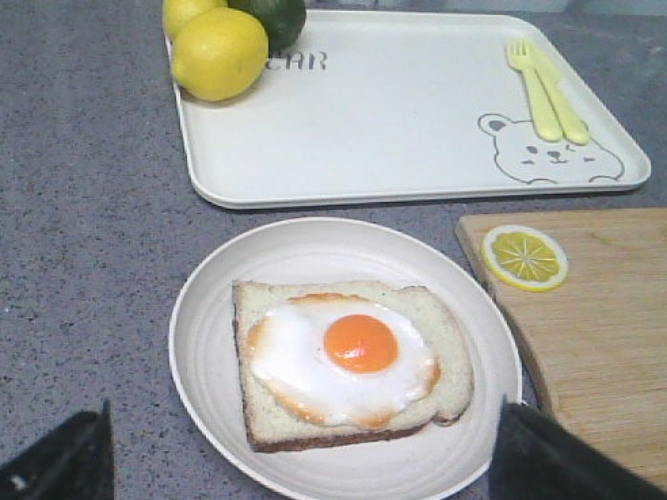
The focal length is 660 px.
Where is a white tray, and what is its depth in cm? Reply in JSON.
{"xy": [389, 105], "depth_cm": 57.5}
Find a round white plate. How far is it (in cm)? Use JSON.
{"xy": [414, 470], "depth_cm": 35.1}
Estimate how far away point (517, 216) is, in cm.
48.5
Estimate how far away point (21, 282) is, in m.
0.400
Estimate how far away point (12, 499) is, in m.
0.077
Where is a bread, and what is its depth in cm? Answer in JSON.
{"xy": [275, 430], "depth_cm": 34.1}
